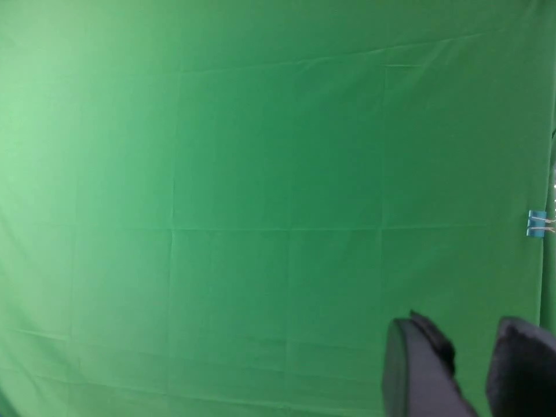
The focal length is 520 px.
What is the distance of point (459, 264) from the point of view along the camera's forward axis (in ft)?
2.161

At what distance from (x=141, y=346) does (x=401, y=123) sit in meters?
0.504

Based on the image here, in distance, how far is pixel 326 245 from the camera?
2.349 feet

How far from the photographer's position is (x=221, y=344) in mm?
757

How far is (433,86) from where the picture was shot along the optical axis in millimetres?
686

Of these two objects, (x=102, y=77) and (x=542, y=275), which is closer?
(x=542, y=275)

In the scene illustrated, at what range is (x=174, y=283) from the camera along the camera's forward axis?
2.595 feet

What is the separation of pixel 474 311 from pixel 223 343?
1.119 feet

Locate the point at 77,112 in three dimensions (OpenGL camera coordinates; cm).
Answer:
(-34.1, 16.5, -88.6)

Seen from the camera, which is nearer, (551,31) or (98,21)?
(551,31)

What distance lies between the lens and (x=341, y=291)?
27.74 inches

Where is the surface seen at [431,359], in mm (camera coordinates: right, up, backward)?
(28, -28, -98)

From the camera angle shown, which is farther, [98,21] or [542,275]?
[98,21]

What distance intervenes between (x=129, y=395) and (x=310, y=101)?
0.521m

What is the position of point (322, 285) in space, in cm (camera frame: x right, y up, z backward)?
(6.0, -10.4, -71.4)

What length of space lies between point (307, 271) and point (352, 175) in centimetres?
14.4

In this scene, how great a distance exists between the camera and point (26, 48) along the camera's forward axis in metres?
0.942

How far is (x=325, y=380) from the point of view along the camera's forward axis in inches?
27.72

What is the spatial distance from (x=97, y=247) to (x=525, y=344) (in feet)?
2.670

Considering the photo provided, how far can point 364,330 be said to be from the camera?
692mm

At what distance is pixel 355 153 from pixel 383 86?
9.5 centimetres
